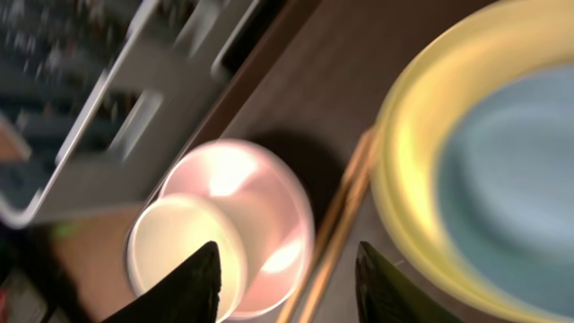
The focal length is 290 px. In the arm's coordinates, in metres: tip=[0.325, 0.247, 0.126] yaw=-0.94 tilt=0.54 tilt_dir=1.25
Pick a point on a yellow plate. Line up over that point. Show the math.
Yellow plate: at (404, 179)
Spot straight below the gripper: (341, 207)
Error right in the image ≈ 0.044 m
Error up in the image ≈ 0.023 m
Image right, in the arm's axes = (cos(yaw), sin(yaw)) = (cos(-0.94), sin(-0.94)) = (0.590, -0.808)
Image up, in the arm's axes = (-sin(yaw), cos(yaw)) = (0.808, 0.590)
Move = error right × image right + error up × image up = 0.044 × (0.590, -0.808) + 0.023 × (0.808, 0.590) = (0.045, -0.022) m
New position = tip + move = (0.325, 0.247) + (0.045, -0.022) = (0.370, 0.225) m
Length of the move = √(0.045² + (-0.022)²) = 0.050 m
Lined up before the move (within 0.02 m)? 0.050 ≥ 0.02, so no
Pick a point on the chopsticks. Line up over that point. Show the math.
Chopsticks: at (345, 206)
Spot straight below the gripper: (341, 207)
Error right in the image ≈ 0.003 m
Error up in the image ≈ 0.000 m
Image right, in the arm's axes = (cos(yaw), sin(yaw)) = (cos(-0.94), sin(-0.94)) = (0.590, -0.808)
Image up, in the arm's axes = (-sin(yaw), cos(yaw)) = (0.808, 0.590)
Move = error right × image right + error up × image up = 0.003 × (0.590, -0.808) + 0.000 × (0.808, 0.590) = (0.002, -0.002) m
New position = tip + move = (0.325, 0.247) + (0.002, -0.002) = (0.327, 0.245) m
Length of the move = √(0.002² + (-0.002)²) = 0.003 m
Lined up before the move (within 0.02 m)? 0.003 < 0.02, so yes
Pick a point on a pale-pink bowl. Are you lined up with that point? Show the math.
Pale-pink bowl: at (268, 206)
Spot straight below the gripper: (341, 207)
Error right in the image ≈ -0.041 m
Error up in the image ≈ 0.005 m
Image right, in the arm's axes = (cos(yaw), sin(yaw)) = (cos(-0.94), sin(-0.94)) = (0.590, -0.808)
Image up, in the arm's axes = (-sin(yaw), cos(yaw)) = (0.808, 0.590)
Move = error right × image right + error up × image up = -0.041 × (0.590, -0.808) + 0.005 × (0.808, 0.590) = (-0.020, 0.036) m
New position = tip + move = (0.325, 0.247) + (-0.020, 0.036) = (0.305, 0.283) m
Length of the move = √((-0.020)² + 0.036²) = 0.041 m
Lined up (within 0.02 m)? 0.041 ≥ 0.02, so no
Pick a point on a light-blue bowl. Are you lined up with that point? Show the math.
Light-blue bowl: at (511, 170)
Spot straight below the gripper: (341, 207)
Error right in the image ≈ 0.107 m
Error up in the image ≈ 0.030 m
Image right, in the arm's axes = (cos(yaw), sin(yaw)) = (cos(-0.94), sin(-0.94)) = (0.590, -0.808)
Image up, in the arm's axes = (-sin(yaw), cos(yaw)) = (0.808, 0.590)
Move = error right × image right + error up × image up = 0.107 × (0.590, -0.808) + 0.030 × (0.808, 0.590) = (0.087, -0.069) m
New position = tip + move = (0.325, 0.247) + (0.087, -0.069) = (0.412, 0.178) m
Length of the move = √(0.087² + (-0.069)²) = 0.111 m
Lined up (within 0.02 m)? 0.111 ≥ 0.02, so no
